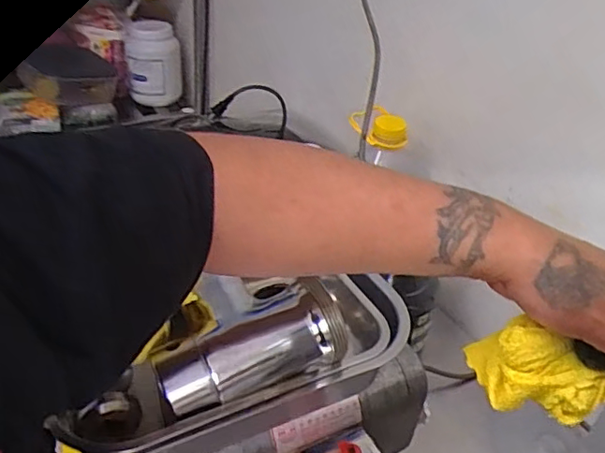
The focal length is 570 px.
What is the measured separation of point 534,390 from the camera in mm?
381

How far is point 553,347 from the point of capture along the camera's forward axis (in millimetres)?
379

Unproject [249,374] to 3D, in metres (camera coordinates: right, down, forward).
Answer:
(-0.044, 0.125, 0.483)

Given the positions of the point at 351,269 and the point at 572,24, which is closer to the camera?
the point at 351,269

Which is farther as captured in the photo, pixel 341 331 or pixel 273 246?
pixel 341 331

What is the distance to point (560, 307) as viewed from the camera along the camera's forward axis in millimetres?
348

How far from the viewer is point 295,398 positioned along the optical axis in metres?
0.497

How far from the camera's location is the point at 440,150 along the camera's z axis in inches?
41.09

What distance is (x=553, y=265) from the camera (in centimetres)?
35.0

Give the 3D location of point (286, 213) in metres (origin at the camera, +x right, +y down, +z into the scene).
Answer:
(-0.011, -0.008, 0.375)

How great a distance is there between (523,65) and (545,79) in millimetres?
41

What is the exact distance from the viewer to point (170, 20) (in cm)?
172.7

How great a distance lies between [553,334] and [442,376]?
54.0cm

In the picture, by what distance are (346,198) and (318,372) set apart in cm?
19.6

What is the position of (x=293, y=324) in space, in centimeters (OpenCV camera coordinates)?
(-0.8, 8.5, 49.8)

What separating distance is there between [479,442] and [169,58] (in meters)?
1.254

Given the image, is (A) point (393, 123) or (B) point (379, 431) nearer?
(B) point (379, 431)

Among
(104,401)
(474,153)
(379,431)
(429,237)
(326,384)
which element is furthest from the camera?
(474,153)

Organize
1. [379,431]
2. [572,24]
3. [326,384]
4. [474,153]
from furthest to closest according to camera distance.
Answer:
[474,153]
[572,24]
[379,431]
[326,384]

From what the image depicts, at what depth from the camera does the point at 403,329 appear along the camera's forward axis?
562 mm

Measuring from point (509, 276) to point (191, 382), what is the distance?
0.849 feet

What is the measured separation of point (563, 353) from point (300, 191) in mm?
204

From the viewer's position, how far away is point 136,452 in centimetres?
42.3
